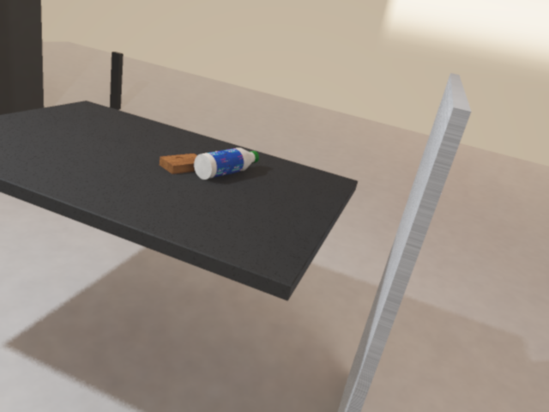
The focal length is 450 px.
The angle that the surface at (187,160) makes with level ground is 1°.
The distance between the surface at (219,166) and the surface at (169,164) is 11 cm.
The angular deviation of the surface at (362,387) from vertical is 0°.
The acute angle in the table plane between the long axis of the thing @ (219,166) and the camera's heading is 35°.
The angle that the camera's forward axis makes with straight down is 66°.
